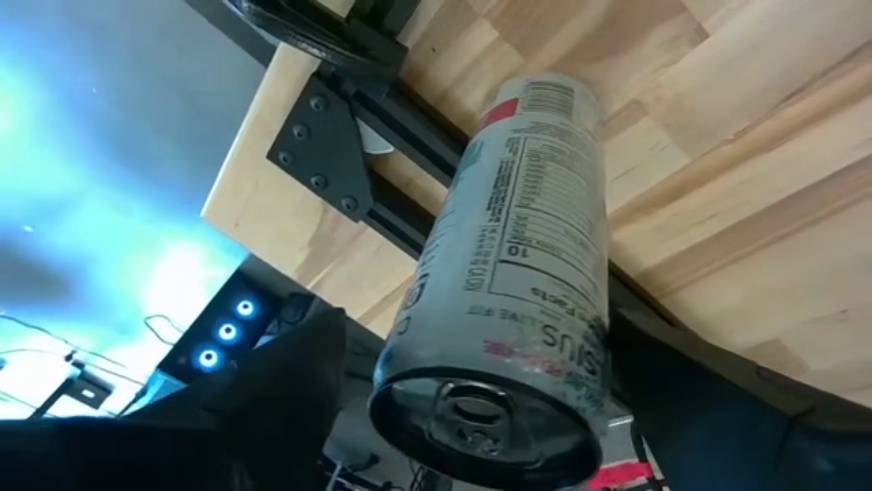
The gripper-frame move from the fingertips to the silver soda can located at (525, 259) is 11mm right, 16mm up and 5mm forward.
